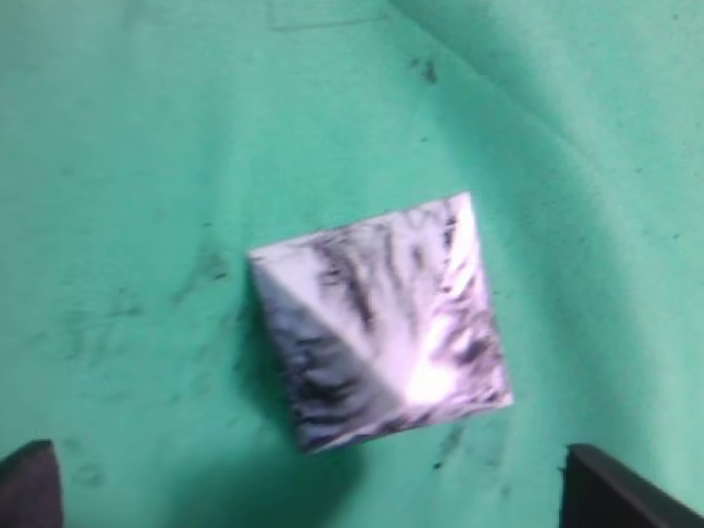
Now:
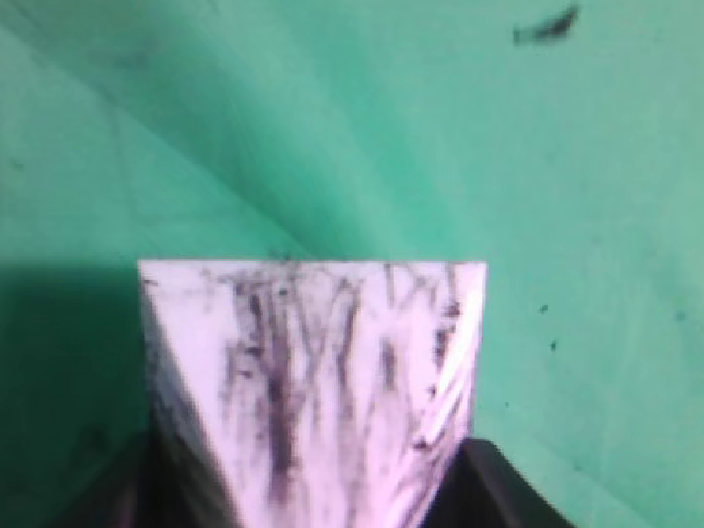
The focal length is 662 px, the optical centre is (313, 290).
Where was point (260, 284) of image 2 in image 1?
moved
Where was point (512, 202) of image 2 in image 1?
[667, 37]
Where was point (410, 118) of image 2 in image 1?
out of view
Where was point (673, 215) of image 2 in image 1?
out of view
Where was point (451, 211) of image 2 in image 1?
[600, 47]
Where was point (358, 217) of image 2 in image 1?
[499, 50]
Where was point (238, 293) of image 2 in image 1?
moved
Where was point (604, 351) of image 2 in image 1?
out of view
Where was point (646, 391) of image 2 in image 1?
out of view
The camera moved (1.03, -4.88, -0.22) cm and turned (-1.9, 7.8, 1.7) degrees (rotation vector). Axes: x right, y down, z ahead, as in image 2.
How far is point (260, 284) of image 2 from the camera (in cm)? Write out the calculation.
Match in image 1: it moved, so can't triangulate
Depth ≈ 10.2 cm
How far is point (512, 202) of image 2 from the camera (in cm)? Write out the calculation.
Match in image 1: (667, 37)
Lens distortion: small
With the camera's turn undone = (667, 37) rotated by (1.9, -7.8, -1.7) degrees = (555, 19)
Shift in y = 19 − 202 = -183 px
Pixels from centre = 19 − 290 = -271 px
Depth = (focal length × move down − pixels from centre × move ahead) ÷ shift = (662 × (-4.88) − (-271) × (-0.22)) ÷ (-183) = (-3230.56 − 59.62) ÷ (-183) = -3290.18 ÷ (-183) = 18.0 cm
